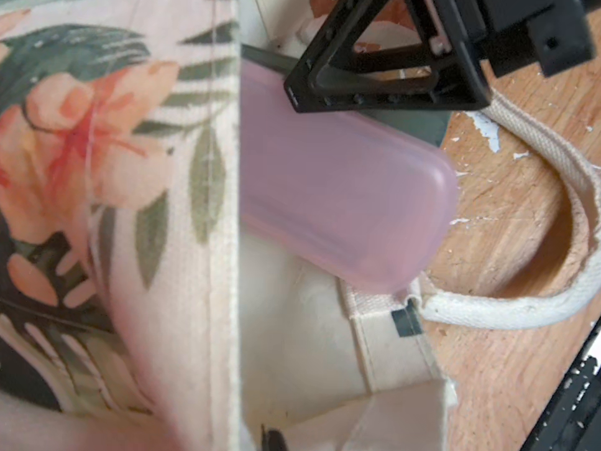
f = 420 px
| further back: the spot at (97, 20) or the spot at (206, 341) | the spot at (97, 20) |
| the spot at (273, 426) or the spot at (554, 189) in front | the spot at (273, 426) |
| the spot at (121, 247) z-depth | 9 cm |
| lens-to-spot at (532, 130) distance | 29 cm |
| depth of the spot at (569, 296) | 27 cm |
